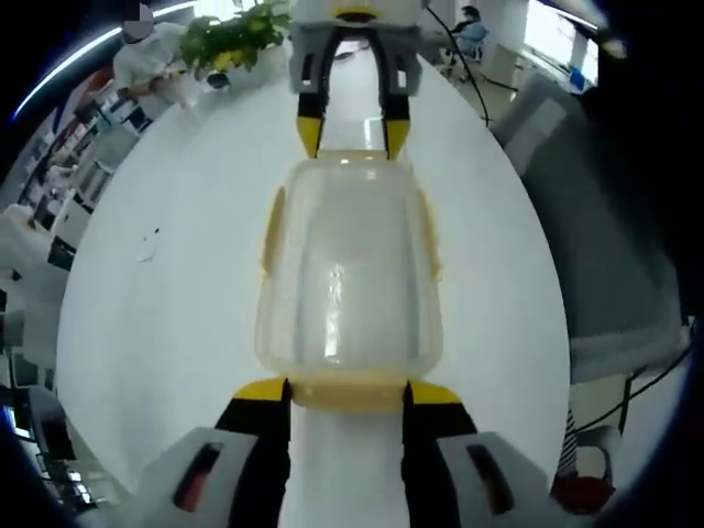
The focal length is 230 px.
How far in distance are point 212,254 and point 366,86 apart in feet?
1.575

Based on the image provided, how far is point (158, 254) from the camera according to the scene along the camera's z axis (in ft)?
0.896

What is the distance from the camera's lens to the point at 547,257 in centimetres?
21.4

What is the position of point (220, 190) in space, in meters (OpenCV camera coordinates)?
(-0.199, -0.126, 0.304)

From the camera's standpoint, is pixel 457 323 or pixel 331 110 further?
pixel 331 110

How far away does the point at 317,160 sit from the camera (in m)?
0.183

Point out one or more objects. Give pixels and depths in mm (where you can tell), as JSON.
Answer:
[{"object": "pale yellow end latch", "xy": [349, 389], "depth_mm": 107}, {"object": "clear rectangular plastic food container", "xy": [351, 274]}, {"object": "round white table", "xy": [165, 319], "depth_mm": 230}, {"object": "green leafy potted plant", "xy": [231, 35]}]

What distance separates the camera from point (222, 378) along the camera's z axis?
19.8 cm

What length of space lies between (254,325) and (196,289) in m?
0.100

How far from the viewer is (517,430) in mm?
147

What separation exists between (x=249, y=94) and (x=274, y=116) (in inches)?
10.05

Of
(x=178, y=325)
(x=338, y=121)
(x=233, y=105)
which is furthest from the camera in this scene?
(x=233, y=105)

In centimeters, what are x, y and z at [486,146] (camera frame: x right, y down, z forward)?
(22.9, -21.0, 29.7)

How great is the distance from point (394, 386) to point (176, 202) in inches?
16.83

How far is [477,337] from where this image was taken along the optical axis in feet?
0.632

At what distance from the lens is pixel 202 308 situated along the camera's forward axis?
231 mm

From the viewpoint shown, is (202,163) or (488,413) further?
(202,163)

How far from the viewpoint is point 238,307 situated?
0.745 ft
